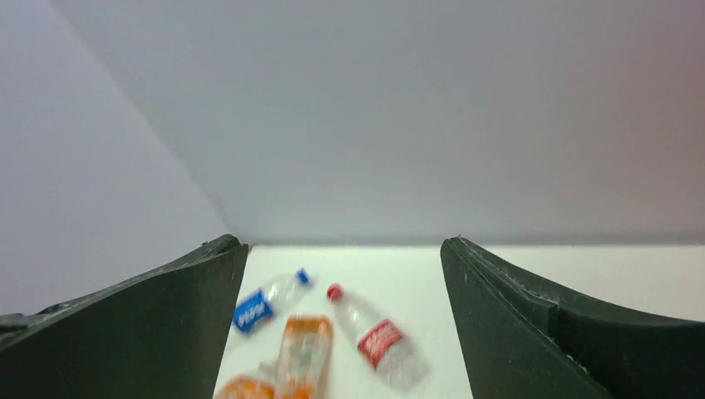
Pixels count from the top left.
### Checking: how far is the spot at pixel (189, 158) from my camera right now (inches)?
About 31.5in.

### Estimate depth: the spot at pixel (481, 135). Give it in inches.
It's about 21.8in away.

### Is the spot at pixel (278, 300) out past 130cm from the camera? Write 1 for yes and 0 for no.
0

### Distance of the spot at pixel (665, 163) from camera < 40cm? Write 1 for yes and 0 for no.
0

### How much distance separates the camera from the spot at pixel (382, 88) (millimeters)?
Around 549mm.

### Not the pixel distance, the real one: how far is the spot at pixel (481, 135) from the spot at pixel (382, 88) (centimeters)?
16.8cm

